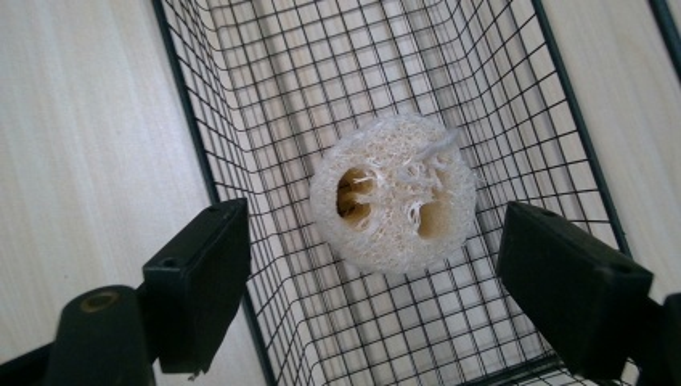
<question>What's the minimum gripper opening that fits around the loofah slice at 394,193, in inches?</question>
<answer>Approx. 2.4 in.</answer>
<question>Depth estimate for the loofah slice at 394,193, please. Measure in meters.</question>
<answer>Approx. 0.130 m.</answer>
